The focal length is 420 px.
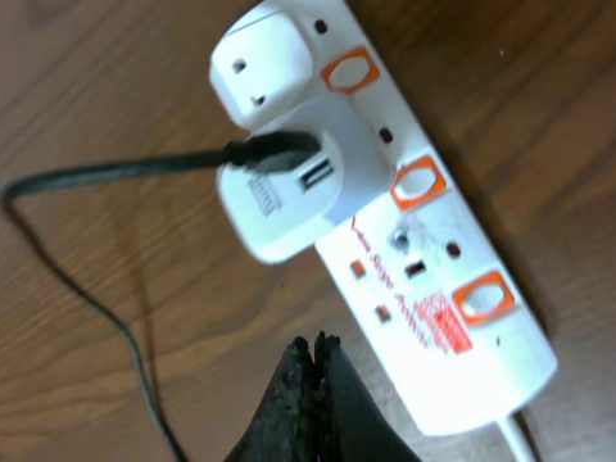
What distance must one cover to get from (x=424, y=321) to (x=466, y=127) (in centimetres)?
9.0

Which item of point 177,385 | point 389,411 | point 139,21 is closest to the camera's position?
point 389,411

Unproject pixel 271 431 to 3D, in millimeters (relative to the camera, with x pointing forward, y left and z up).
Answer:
(62, 5, -30)

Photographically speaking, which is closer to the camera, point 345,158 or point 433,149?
point 345,158

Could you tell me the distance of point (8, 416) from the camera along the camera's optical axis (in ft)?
1.147

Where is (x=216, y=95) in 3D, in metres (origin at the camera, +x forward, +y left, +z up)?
(0.234, 0.052, 0.077)

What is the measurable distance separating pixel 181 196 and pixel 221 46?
95 mm

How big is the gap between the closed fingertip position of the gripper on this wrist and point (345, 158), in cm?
8.2

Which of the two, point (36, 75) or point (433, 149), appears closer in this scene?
point (433, 149)

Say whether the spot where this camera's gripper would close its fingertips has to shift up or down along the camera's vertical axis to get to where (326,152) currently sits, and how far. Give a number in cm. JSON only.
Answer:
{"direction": "up", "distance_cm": 6.3}

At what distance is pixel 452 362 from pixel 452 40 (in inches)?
5.62

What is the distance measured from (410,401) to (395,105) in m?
0.132

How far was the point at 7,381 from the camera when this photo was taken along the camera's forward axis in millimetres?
343

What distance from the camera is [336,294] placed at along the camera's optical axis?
224mm

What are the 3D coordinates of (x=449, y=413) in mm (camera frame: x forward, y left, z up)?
(185, -63, -81)

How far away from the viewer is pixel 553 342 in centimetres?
18.9

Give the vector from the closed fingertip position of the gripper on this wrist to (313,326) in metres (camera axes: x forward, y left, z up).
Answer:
(0.136, -0.005, -0.019)

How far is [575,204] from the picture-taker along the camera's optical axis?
179mm

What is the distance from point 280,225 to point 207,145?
0.329ft

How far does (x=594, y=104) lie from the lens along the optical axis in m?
0.172

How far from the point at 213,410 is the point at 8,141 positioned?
0.807 feet

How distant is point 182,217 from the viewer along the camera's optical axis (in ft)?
0.832

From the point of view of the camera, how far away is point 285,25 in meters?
0.182

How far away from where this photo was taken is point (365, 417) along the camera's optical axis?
0.065 meters

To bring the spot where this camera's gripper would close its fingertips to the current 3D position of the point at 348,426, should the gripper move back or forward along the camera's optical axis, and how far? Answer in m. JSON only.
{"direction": "back", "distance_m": 0.033}

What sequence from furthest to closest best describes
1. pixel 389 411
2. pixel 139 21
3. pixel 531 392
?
pixel 139 21, pixel 389 411, pixel 531 392

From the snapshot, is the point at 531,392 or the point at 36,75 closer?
the point at 531,392
